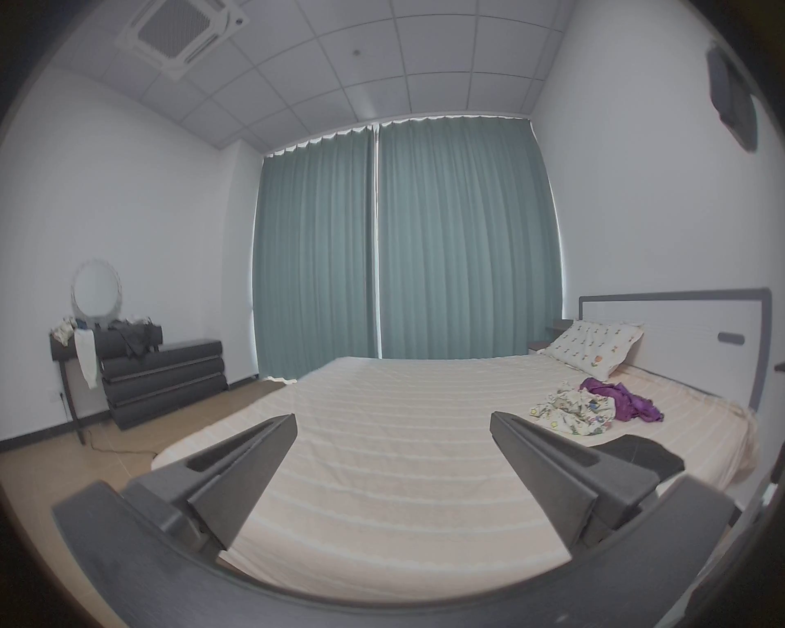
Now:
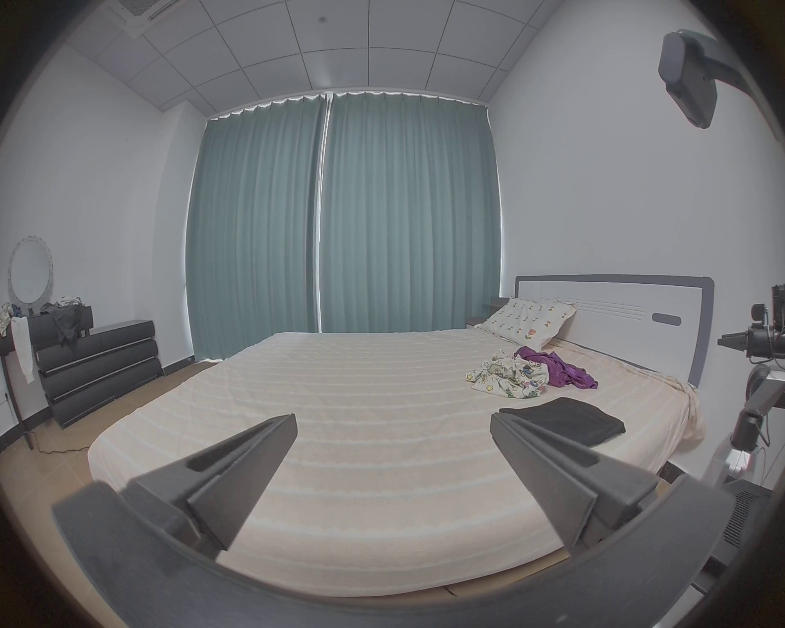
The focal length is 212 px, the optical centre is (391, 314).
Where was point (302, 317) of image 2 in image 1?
[363, 342]
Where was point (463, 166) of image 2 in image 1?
[514, 183]
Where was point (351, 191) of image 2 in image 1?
[406, 219]
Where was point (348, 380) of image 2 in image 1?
[410, 411]
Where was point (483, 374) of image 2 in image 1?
[548, 409]
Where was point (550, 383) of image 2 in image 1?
[616, 417]
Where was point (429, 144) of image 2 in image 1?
[478, 165]
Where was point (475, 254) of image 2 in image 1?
[535, 274]
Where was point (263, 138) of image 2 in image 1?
[318, 172]
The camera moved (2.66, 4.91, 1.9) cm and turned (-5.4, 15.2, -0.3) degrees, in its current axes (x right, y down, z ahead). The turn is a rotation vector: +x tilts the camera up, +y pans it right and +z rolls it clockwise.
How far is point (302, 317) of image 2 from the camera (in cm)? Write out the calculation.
Same point in image 1: (363, 342)
Lens distortion: small
With the camera's turn undone = (363, 342) rotated by (5.4, -15.2, 0.3) degrees = (303, 323)
Parallax in y = 323 - 317 = 6 px, too small to triangulate
Depth ~ 189.1 cm
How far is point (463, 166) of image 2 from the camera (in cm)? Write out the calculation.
Same point in image 1: (514, 183)
Lens distortion: too large to triangulate
Depth ~ 181.0 cm
